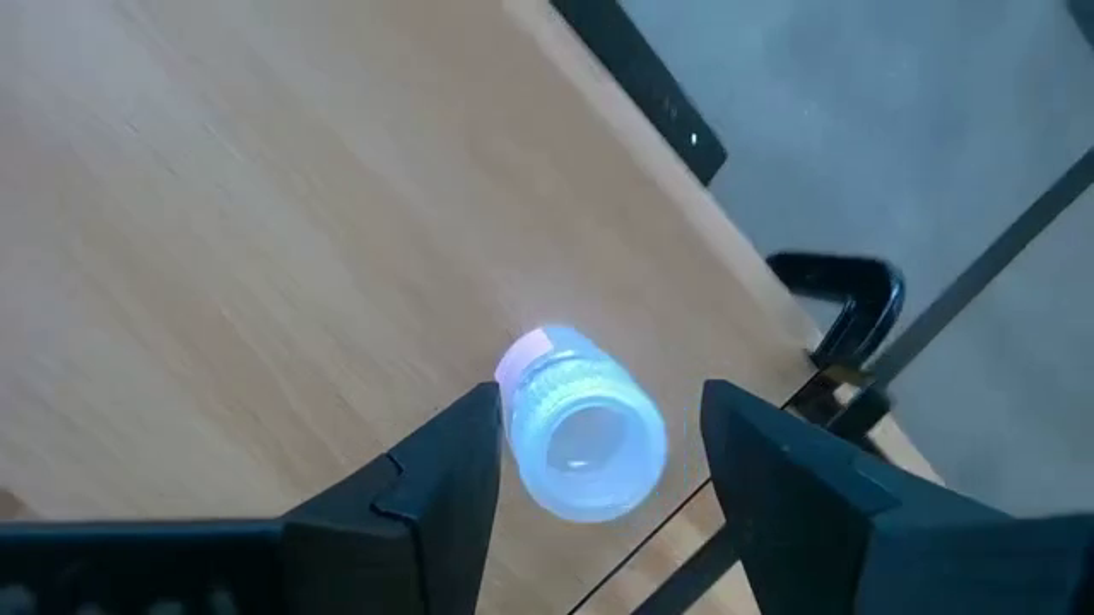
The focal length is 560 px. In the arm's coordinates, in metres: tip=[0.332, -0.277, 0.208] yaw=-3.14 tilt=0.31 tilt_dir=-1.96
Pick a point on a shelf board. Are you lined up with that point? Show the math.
Shelf board: at (257, 204)
Spot straight below the gripper: (612, 402)
Error right in the picture ≈ -0.088 m
Error up in the picture ≈ 0.044 m
Picture right, in the arm's axes = (cos(yaw), sin(yaw)) = (cos(-3.14), sin(-3.14)) = (-1.000, -0.002)
Picture up, in the arm's axes = (-sin(yaw), cos(yaw)) = (0.002, -1.000)
Move = error right * picture right + error up * picture up = -0.088 * (-1.000, -0.002) + 0.044 * (0.002, -1.000) = (0.088, -0.044) m
Goal = tip + move = (0.332, -0.277) + (0.088, -0.044) = (0.420, -0.321) m
Distance to move = sqrt(0.088^2 + (-0.044)^2) = 0.098 m
Lined up (within 0.02 m)? 0.098 >= 0.02, so no
